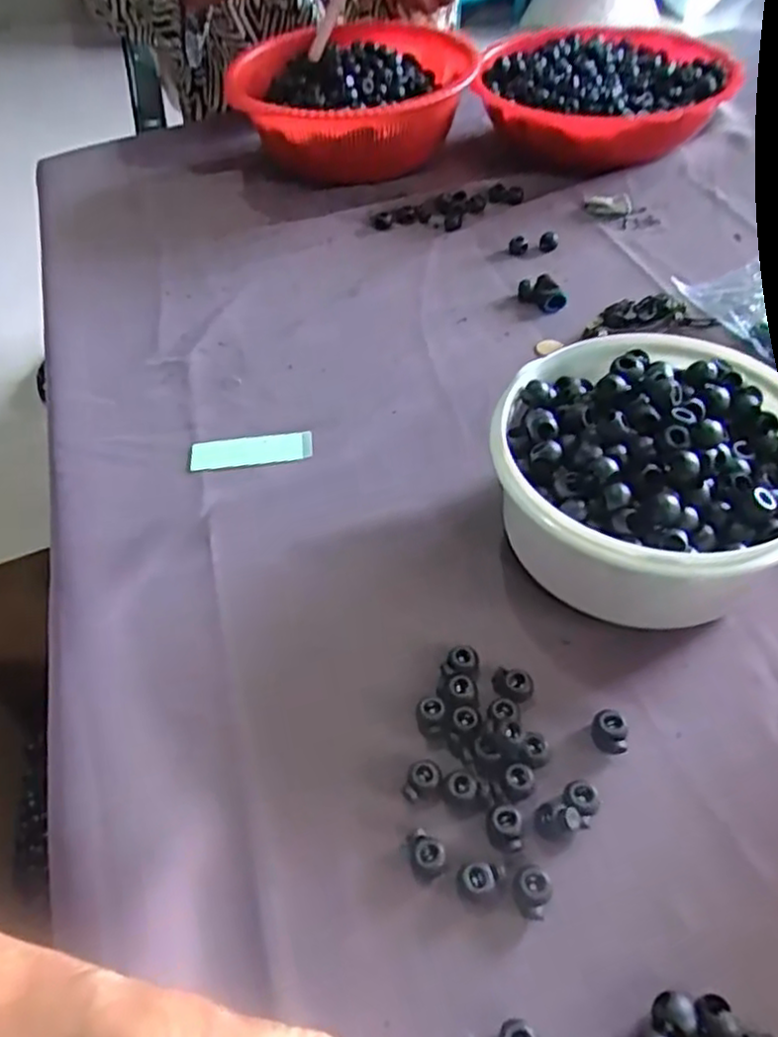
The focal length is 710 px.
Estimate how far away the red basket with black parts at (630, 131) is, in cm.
69.7
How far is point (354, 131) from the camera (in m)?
0.664
